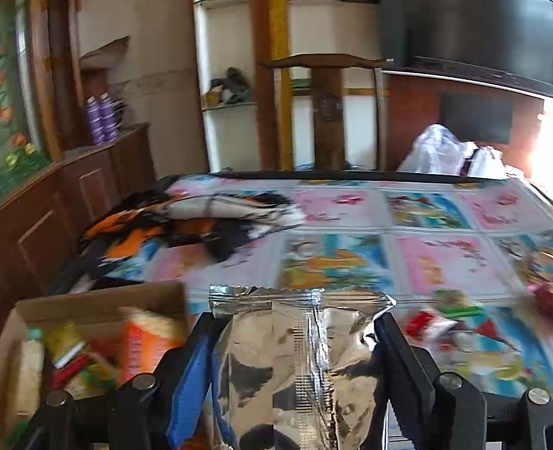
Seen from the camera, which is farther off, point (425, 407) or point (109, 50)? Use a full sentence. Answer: Of point (425, 407) and point (109, 50), the more distant from the viewpoint is point (109, 50).
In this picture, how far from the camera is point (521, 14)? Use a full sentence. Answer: Seen from the camera, point (521, 14) lies at a depth of 97.5cm.
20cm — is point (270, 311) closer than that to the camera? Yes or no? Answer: yes
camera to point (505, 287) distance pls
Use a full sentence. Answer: From where the picture was taken, point (505, 287) is about 28.8cm away.
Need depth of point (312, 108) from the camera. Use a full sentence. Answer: The distance between the lens and point (312, 108) is 104.3cm.
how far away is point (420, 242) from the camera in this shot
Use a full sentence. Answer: The photo places point (420, 242) at a depth of 38.4cm.
